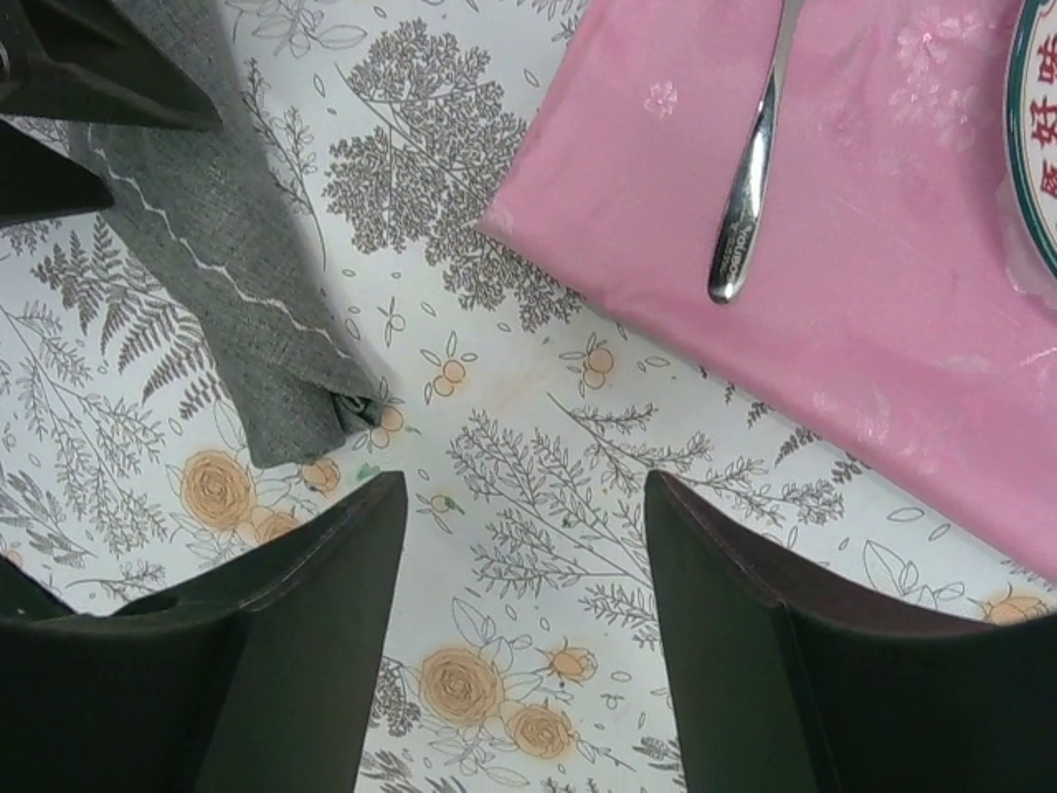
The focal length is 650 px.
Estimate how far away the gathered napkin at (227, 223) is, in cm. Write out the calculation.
Real size ≈ 6.3 cm
Opposite edges: (141, 260), (283, 201)
Size in pixels = √((283 − 141)² + (260 − 201)²) = 154 px
Distance from the camera = focal length × real size / size in pixels = 650 × 6.3 / 154 = 26.6 cm
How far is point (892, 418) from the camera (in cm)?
22.7
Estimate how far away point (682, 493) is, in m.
0.13
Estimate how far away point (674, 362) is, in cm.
25.1
